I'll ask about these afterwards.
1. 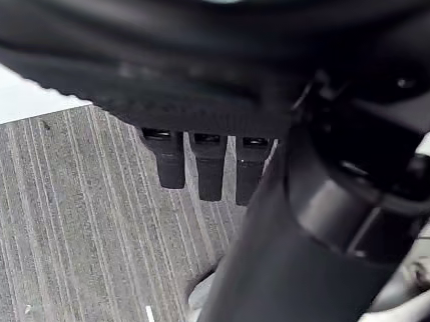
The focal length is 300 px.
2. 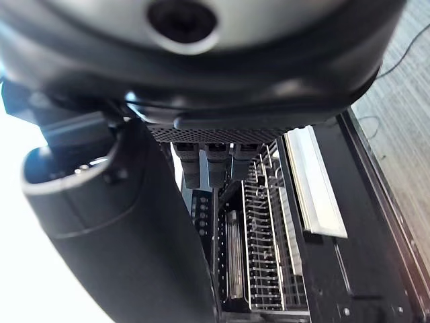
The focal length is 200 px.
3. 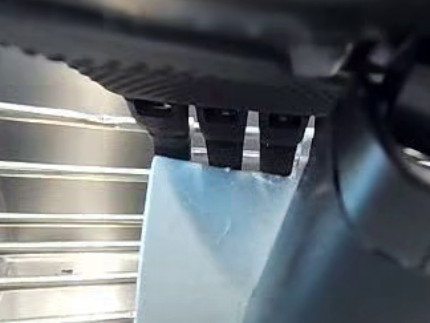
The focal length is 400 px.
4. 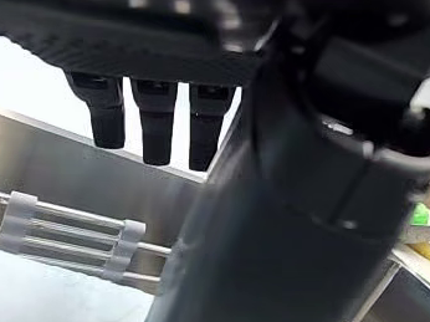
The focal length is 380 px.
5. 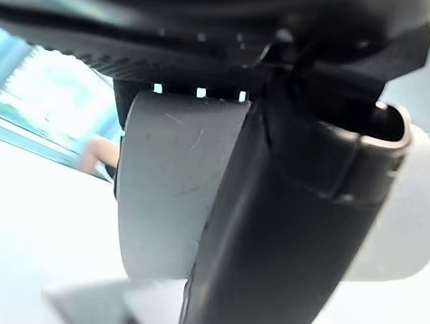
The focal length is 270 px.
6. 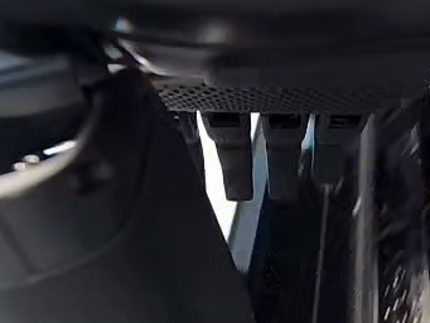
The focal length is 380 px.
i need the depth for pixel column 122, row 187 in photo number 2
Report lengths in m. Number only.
0.050

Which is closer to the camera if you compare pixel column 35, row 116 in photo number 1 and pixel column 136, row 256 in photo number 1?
pixel column 136, row 256 in photo number 1

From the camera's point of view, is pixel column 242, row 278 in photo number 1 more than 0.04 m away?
yes

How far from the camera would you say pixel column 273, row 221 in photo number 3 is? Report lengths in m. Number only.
0.124

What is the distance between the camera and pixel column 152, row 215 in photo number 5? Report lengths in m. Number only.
0.085

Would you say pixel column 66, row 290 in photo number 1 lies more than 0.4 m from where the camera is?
yes

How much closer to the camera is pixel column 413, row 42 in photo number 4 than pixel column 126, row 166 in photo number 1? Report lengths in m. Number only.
0.640

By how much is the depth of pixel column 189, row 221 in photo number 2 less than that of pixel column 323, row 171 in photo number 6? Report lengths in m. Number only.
0.085

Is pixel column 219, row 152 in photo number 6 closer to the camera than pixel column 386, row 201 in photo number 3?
no

